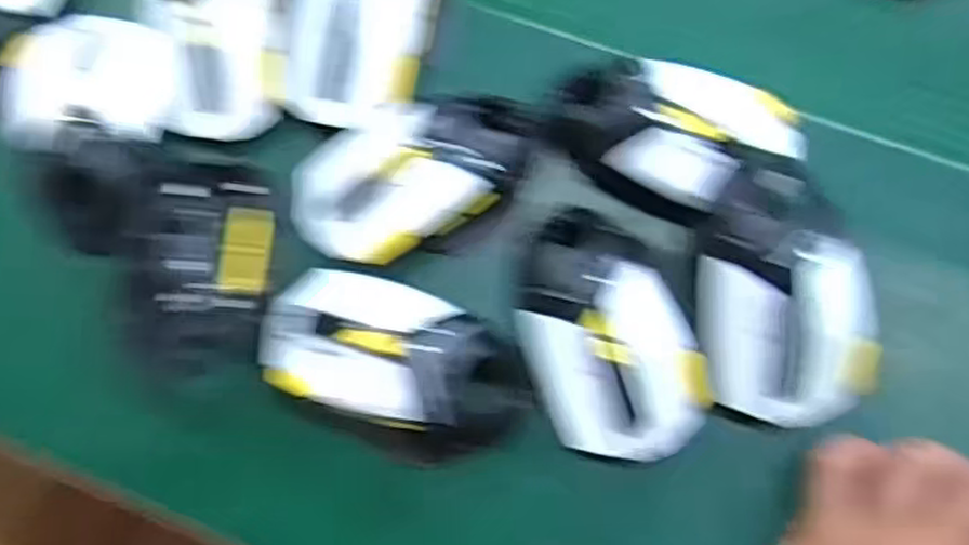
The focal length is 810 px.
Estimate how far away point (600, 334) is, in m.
0.357
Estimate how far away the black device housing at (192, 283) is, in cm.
39.3
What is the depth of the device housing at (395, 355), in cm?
38.3
